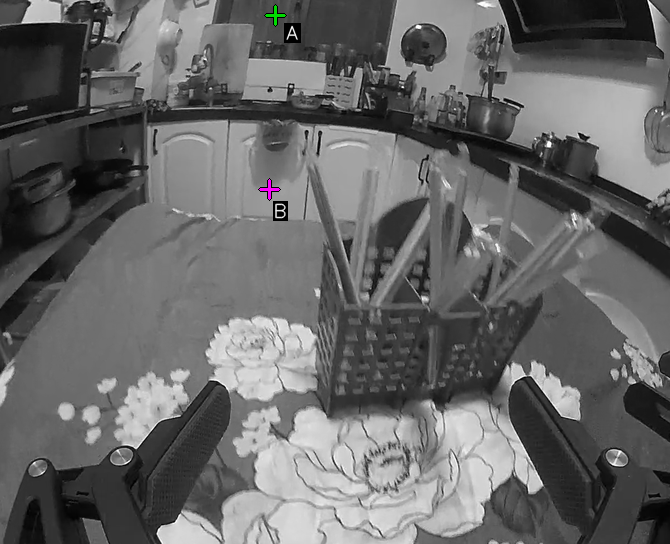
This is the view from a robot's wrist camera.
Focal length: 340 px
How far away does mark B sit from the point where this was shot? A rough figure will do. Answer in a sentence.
Along the camera's viewing axis, mark B is 1677 mm out.
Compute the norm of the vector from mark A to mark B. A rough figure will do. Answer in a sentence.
The distance from mark A to mark B is 1284 mm.
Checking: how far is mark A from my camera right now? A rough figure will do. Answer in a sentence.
In camera coordinates, mark A has a depth of 1776 mm.
